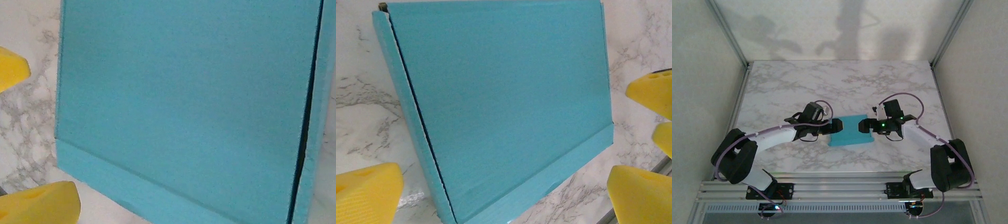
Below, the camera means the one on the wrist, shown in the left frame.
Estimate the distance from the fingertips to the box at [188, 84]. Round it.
about 6 centimetres
